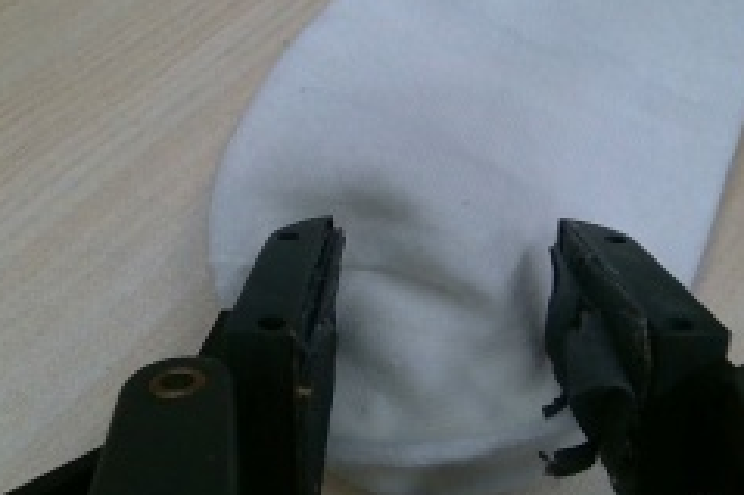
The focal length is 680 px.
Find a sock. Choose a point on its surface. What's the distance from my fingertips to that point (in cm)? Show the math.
Where the fingertips would meet: pixel (446, 288), depth ≈ 11.4 cm
Sock: pixel (540, 73), depth ≈ 12.7 cm
Forward = object depth - fingertip depth = 12.7 - 11.4 = 1.3 cm
Right of the fingertips ≈ 1.9 cm
Down from the fingertips ≈ -4.0 cm
Distance = √(forward² + right² + down²) = √(1.3² + 1.9² + (-4.0)²) = 4.6 cm
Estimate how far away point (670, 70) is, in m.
0.133
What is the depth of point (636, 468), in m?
0.071
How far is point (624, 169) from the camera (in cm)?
11.9
